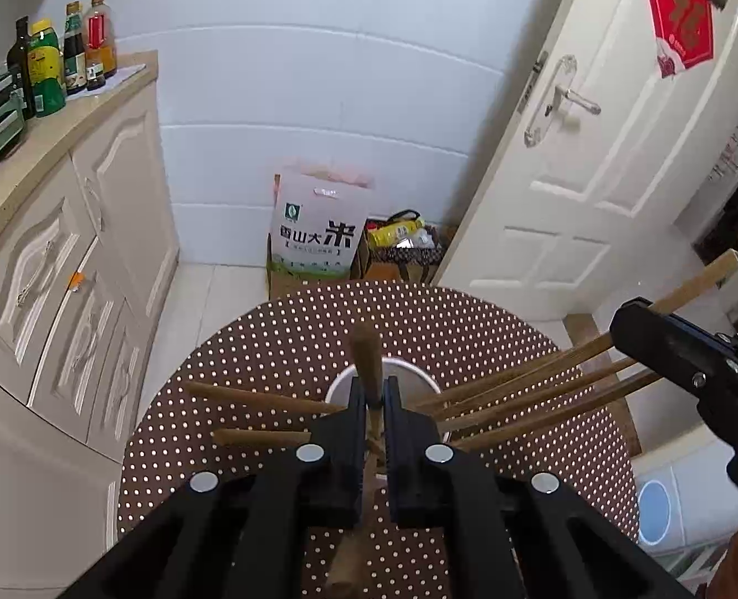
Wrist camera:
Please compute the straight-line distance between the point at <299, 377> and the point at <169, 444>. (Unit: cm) 13.8
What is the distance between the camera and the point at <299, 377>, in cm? 30.9
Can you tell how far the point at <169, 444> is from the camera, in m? 0.238
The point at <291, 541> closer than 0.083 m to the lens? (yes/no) Yes
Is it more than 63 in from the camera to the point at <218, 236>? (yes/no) No
